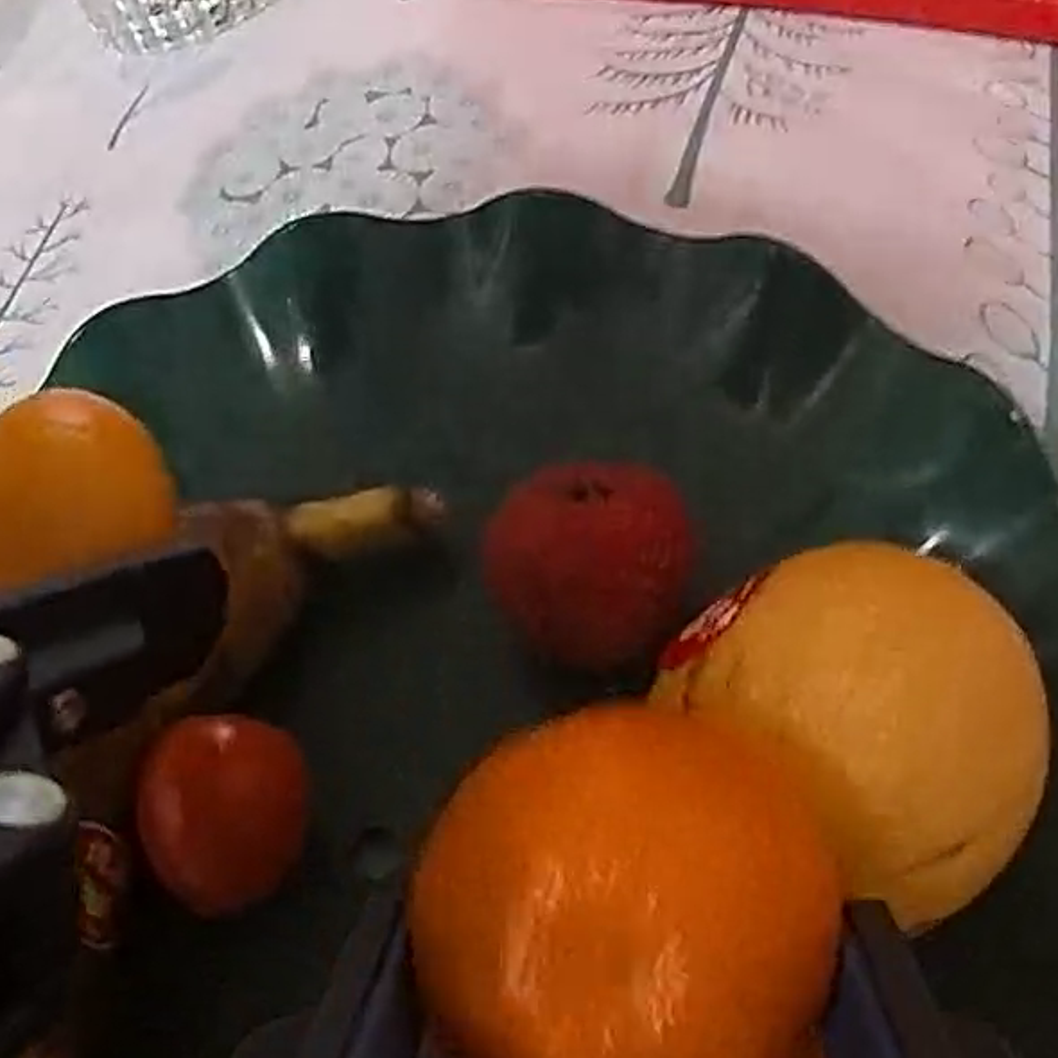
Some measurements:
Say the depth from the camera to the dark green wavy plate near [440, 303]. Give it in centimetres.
approximately 20.1 centimetres
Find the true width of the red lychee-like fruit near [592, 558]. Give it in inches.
approximately 1.3 inches
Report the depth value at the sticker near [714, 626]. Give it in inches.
approximately 5.6 inches
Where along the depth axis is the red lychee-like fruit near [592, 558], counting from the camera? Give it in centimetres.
approximately 16.2 centimetres
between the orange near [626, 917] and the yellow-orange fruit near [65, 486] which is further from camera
the yellow-orange fruit
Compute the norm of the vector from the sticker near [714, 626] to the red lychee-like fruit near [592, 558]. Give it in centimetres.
approximately 2.8 centimetres
